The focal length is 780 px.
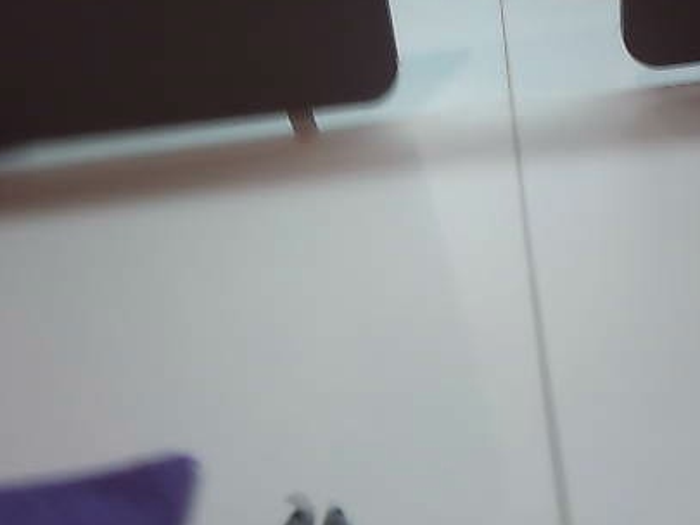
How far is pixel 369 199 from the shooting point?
0.62m

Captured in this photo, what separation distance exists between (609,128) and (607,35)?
0.800 feet

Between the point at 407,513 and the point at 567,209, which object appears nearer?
the point at 407,513

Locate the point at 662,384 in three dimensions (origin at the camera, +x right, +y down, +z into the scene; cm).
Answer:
(15.7, 6.1, 39.3)

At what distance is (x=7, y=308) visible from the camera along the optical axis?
59.5 centimetres

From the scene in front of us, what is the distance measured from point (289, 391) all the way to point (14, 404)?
17.5cm

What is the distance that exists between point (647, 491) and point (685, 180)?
28.1 cm

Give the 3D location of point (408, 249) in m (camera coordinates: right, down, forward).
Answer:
(0.041, -0.009, 0.548)

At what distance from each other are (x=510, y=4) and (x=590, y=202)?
0.54 meters

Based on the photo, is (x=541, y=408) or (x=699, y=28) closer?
(x=541, y=408)

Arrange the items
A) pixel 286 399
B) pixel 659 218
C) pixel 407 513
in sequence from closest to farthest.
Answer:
1. pixel 407 513
2. pixel 286 399
3. pixel 659 218

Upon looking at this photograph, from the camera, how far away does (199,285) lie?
56.6 cm

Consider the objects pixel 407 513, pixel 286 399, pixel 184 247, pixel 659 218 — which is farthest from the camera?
pixel 184 247

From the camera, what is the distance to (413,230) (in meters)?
0.57

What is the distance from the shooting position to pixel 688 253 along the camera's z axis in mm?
477

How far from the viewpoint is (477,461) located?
37.9 centimetres

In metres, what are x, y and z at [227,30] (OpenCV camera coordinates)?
(-0.109, -0.207, 0.696)

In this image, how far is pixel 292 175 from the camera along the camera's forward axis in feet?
2.26

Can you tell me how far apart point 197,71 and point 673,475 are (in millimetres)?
543

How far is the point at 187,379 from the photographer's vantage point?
48.0cm

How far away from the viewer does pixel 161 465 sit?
42.3cm

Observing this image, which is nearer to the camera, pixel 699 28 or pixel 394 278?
pixel 394 278

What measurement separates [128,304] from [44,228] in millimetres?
182
